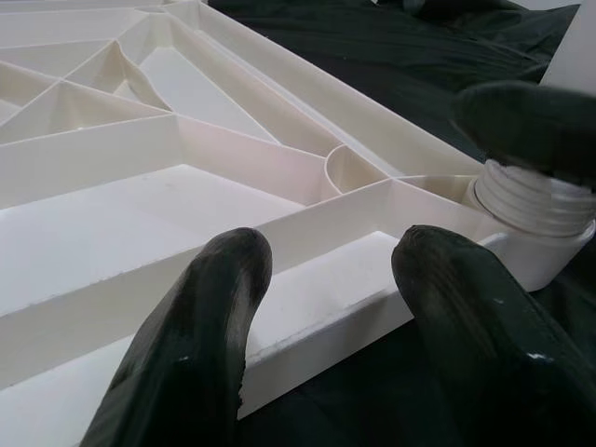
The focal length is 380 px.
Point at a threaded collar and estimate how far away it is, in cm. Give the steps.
Position in the image: (532, 200)
Endpoints: (523, 232), (541, 174)
Span in the image = sqrt((541 - 523)^2 + (232 - 174)^2) = 61 px
Physical span ≈ 2.1 cm
Distance from the camera = focal length * physical span / span in the image = 380 * 2.1 / 61 = 13.1 cm
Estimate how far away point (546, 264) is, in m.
0.141
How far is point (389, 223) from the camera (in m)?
0.166
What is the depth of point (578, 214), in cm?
12.5
